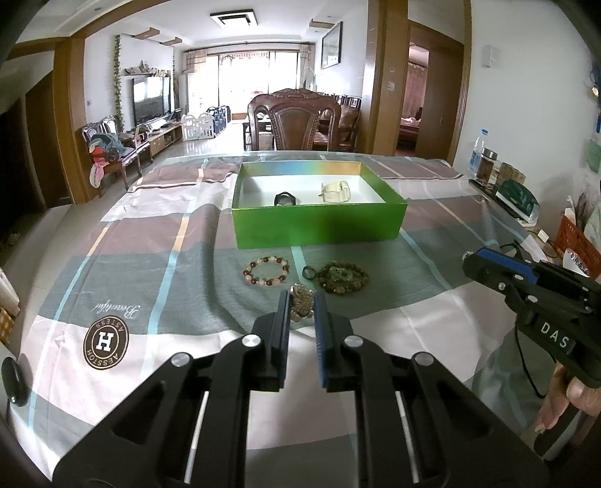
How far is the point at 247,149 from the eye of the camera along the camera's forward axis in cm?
345.4

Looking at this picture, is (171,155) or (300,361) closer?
(300,361)

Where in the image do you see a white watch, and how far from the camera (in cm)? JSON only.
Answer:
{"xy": [335, 192], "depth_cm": 49.1}

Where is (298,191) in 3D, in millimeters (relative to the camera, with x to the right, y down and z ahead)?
(-5, -103, 509)

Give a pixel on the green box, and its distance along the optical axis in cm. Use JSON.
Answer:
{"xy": [319, 225], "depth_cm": 34.4}

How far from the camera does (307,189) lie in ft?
1.684

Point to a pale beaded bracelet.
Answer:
(300, 301)

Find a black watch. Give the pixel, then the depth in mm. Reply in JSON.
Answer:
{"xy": [285, 198], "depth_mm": 441}

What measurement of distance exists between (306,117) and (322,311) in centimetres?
109.6

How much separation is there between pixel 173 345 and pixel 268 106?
106.0cm

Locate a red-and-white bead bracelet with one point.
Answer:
(266, 270)

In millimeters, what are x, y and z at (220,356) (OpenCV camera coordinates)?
(-26, 39, 65)

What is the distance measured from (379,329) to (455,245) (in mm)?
274

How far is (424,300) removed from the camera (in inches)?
11.08

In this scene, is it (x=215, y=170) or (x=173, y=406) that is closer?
(x=173, y=406)

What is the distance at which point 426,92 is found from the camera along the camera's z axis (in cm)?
253.0

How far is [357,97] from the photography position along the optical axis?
241.9cm

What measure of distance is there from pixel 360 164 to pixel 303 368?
45.0 cm

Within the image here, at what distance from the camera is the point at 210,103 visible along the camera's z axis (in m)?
4.794

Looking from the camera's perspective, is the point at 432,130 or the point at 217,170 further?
the point at 432,130

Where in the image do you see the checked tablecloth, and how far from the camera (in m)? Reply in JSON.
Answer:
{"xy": [124, 262], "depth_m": 0.301}

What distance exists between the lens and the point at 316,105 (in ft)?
3.224

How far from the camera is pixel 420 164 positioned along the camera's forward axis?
80.8 cm
